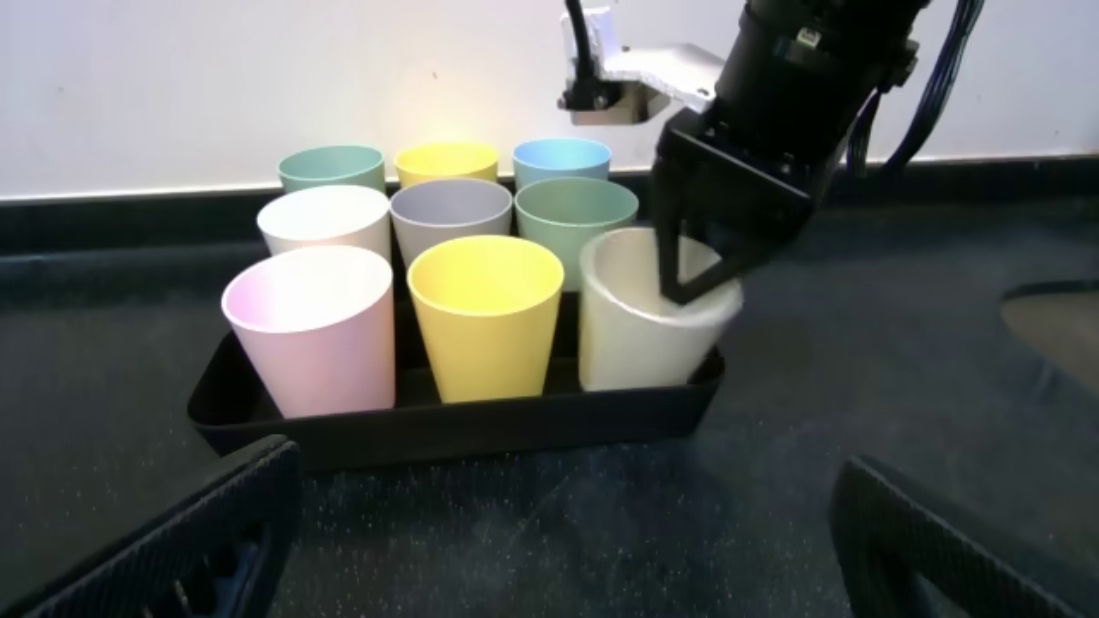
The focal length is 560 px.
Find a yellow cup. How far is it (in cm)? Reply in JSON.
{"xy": [486, 318], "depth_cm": 24.2}
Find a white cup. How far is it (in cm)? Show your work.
Pixel: (634, 335)
Edges: (579, 309), (739, 309)
Apparent size = 739 - 579 = 160 px
Actual size ~ 7.6 cm
Distance = focal length * actual size / apparent size = 560 * 7.6 / 160 = 26.6 cm
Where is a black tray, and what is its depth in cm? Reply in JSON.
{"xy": [464, 428], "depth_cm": 27.0}
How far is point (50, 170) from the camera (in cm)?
43.5
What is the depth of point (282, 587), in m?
0.227
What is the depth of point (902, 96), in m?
0.493
